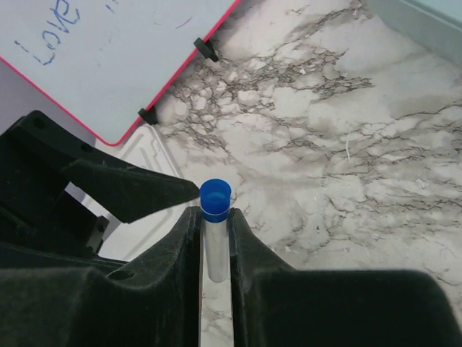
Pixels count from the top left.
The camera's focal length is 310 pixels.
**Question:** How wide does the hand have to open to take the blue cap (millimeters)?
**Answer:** 12 mm

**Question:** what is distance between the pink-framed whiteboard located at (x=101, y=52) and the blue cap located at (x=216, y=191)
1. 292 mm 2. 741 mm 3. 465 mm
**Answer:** 3

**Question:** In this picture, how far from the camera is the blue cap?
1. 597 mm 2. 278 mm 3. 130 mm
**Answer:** 3

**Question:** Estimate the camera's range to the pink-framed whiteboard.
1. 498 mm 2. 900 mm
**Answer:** 1

